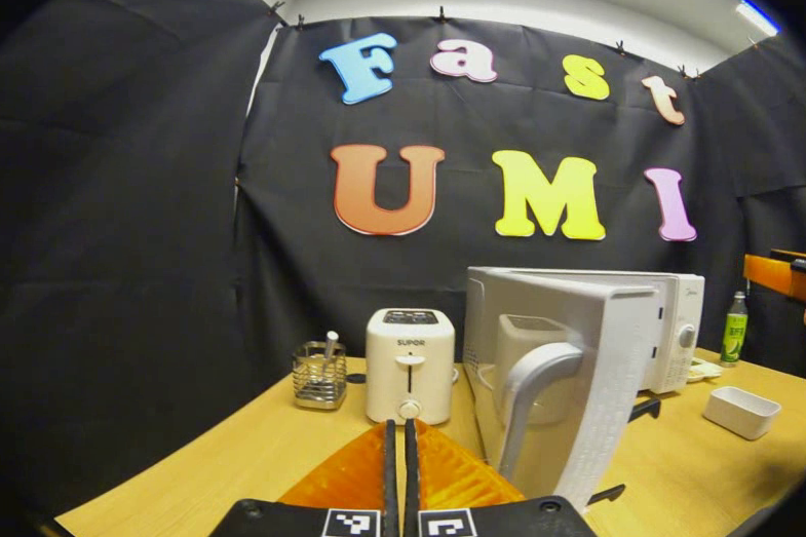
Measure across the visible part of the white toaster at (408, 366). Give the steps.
Actual span ~ 11.3 cm
Opposite edges: (367, 366), (453, 366)
Apparent span = 453 - 367 = 86 px
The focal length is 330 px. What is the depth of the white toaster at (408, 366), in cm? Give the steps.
Distance = focal length * actual span / apparent span = 330 * 11.3 / 86 = 43.4 cm
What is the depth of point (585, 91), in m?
0.824
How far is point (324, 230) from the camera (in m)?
0.852
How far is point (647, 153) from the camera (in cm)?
79.9
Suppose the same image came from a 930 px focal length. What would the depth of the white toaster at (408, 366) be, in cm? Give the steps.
Distance = focal length * actual span / apparent span = 930 * 11.3 / 86 = 122.2 cm
